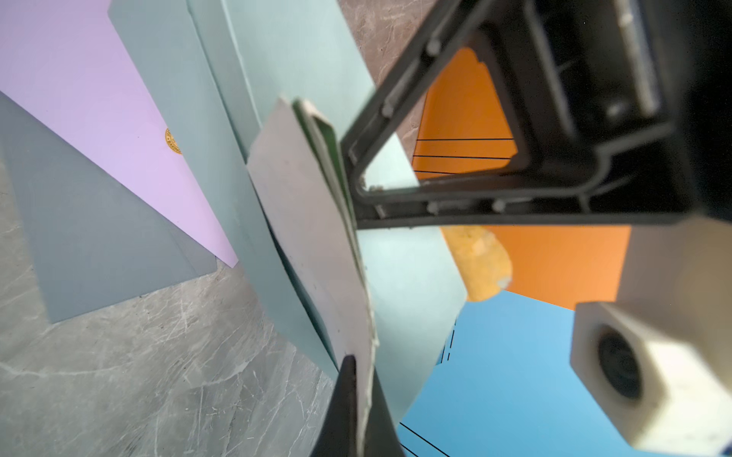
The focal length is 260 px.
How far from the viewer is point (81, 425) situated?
0.650 feet

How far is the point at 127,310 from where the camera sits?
0.210 metres

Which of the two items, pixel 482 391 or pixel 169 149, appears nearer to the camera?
pixel 169 149

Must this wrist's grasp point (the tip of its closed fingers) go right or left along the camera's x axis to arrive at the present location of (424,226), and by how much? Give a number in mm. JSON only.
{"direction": "right", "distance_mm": 20}

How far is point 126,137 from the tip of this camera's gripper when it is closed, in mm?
216

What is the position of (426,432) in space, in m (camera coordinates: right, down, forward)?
(0.142, 0.409, 0.536)

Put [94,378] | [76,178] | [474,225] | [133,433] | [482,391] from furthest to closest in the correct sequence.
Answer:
[482,391] > [133,433] > [94,378] > [76,178] > [474,225]

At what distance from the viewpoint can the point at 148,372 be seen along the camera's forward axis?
229 millimetres

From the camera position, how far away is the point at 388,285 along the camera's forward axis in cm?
8.7

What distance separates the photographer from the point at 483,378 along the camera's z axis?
1.604ft

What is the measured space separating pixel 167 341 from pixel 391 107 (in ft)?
0.936

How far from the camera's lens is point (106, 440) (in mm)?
213

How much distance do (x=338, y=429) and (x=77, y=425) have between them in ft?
0.881

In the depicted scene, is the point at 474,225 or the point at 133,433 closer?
the point at 474,225

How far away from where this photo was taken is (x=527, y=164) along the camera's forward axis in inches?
2.61

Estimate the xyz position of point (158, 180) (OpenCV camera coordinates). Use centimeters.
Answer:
(-15.9, -3.1, 20.4)

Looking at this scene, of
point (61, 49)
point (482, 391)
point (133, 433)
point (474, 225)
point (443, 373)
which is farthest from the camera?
point (443, 373)

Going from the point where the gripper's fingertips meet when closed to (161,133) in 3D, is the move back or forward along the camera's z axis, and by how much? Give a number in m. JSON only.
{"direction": "forward", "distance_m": 0.103}

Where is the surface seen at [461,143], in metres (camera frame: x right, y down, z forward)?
(0.232, -0.167, 0.576)

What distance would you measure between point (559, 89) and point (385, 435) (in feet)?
0.265

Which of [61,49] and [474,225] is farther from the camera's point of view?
[61,49]

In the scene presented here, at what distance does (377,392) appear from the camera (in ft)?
0.244

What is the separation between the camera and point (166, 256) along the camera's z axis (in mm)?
225

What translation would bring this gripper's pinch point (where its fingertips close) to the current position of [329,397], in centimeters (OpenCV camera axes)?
(-5.4, 25.2, 38.0)

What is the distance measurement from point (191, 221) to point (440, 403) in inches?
21.98

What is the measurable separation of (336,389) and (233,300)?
0.820 feet
